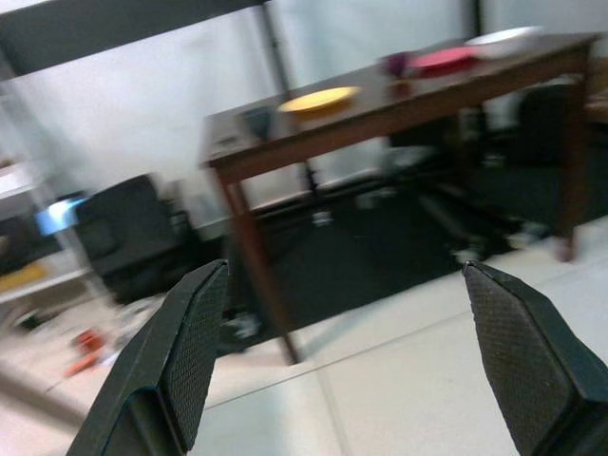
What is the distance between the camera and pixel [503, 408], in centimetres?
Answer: 9.2 centimetres.
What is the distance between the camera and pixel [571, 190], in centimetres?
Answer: 102.1 centimetres.
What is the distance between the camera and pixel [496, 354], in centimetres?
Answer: 9.4 centimetres.
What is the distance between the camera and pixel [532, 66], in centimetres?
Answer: 86.4 centimetres.
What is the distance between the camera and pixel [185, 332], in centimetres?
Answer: 7.9 centimetres.
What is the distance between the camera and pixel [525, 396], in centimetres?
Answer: 8.1 centimetres.
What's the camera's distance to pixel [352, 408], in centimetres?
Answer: 90.3 centimetres.
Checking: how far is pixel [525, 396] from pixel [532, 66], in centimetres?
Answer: 99.0 centimetres.
